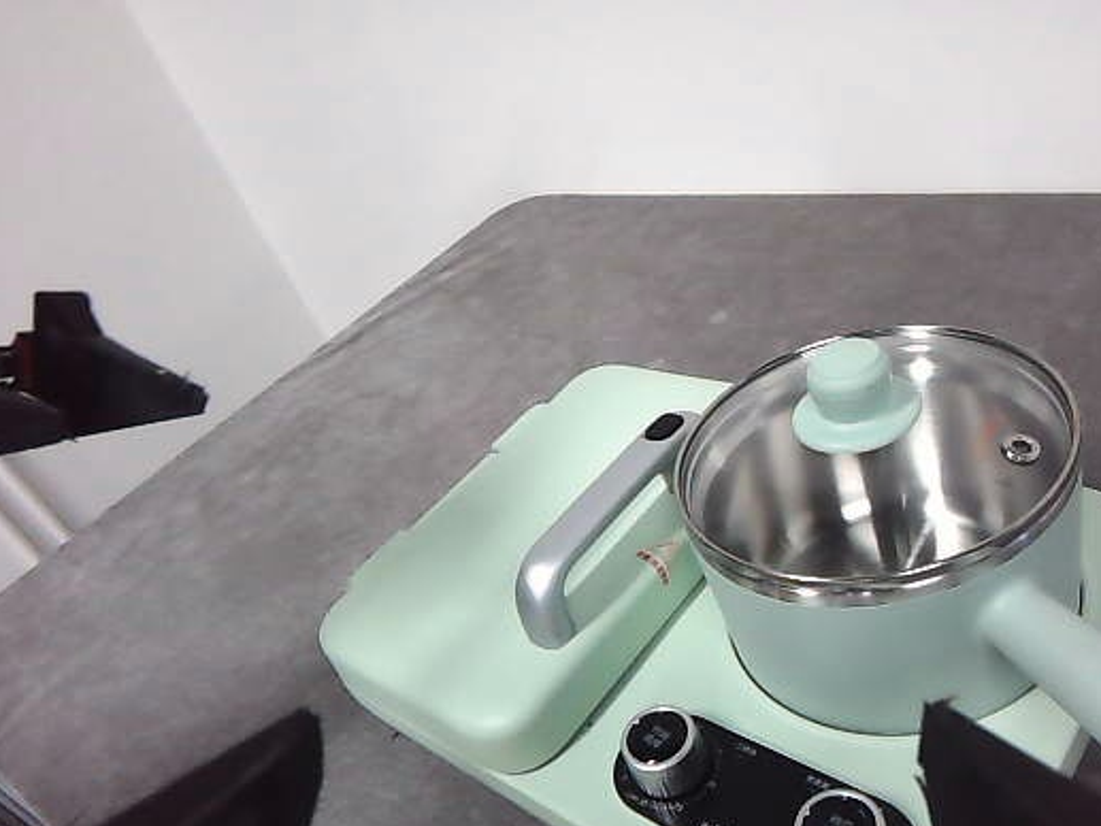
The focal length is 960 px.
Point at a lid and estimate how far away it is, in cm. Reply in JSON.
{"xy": [884, 463], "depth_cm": 36.3}
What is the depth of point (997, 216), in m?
0.755
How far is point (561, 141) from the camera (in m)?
1.020
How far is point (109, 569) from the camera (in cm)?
78.9
